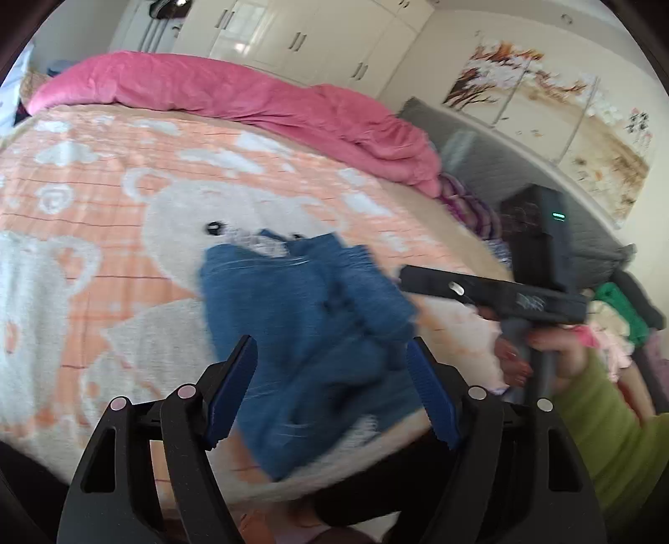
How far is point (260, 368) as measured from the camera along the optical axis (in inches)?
6.05

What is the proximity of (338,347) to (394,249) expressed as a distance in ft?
1.034

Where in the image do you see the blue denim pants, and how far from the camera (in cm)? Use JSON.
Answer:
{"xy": [301, 318], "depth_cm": 18.1}

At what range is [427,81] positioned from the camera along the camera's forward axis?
1.869 m

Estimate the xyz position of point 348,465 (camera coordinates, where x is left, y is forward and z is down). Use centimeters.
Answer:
(-1.3, 16.5, 15.2)

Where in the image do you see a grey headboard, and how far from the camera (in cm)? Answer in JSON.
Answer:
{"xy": [481, 168], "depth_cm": 135.7}

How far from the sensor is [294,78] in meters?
2.055

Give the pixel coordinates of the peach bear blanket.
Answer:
(105, 201)

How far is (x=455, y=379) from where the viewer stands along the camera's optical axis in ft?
0.262

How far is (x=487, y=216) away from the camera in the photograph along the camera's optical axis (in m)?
1.123

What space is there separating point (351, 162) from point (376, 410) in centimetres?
85.5

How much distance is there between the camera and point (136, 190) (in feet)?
0.795

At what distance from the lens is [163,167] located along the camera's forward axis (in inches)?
12.12

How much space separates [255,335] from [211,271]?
0.209ft

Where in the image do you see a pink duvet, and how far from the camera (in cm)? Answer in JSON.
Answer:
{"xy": [251, 96], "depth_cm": 66.4}

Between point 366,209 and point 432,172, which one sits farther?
point 432,172

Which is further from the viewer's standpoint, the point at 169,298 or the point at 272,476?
the point at 169,298

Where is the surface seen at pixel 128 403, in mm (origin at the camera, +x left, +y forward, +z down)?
(72, 61, 45)

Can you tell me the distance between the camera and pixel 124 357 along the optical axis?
12.6 cm

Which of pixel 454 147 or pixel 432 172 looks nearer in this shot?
pixel 432 172

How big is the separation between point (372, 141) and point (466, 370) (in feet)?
2.731
